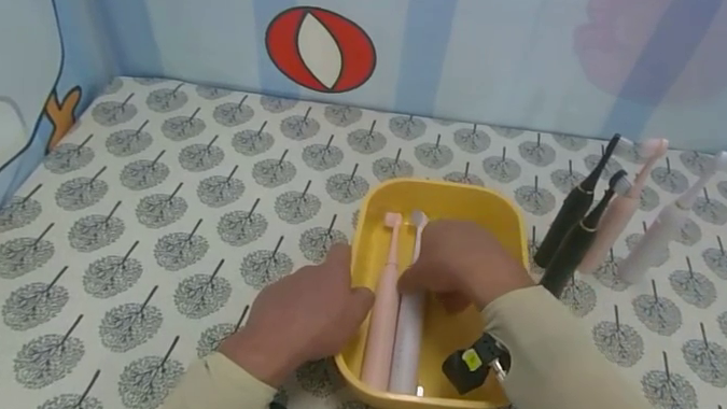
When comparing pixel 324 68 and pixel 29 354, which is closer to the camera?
pixel 29 354

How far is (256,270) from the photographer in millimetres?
574

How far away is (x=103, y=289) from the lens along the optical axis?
55.3 cm

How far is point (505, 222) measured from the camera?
22.50 inches

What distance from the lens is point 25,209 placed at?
0.606 m

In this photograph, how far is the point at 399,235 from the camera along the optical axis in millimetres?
592

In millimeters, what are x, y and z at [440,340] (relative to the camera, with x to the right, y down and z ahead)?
(71, 136, 526)

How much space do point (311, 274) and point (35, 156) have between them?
1.195 feet

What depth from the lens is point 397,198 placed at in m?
0.612

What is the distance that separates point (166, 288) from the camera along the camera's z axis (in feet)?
1.829

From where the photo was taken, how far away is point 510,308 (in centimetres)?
39.3

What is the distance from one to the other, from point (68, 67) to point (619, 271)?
0.669 m

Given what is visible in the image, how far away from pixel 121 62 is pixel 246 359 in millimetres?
527

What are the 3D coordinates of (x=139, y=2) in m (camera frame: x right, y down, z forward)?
(-0.270, -0.271, 0.678)

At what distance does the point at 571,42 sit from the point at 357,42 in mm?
262

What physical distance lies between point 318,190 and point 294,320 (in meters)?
0.248

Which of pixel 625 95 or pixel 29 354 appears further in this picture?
pixel 625 95

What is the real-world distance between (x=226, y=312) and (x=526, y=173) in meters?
0.386

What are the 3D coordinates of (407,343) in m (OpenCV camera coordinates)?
(0.040, 0.133, 0.507)

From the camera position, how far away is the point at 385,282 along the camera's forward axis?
547 mm
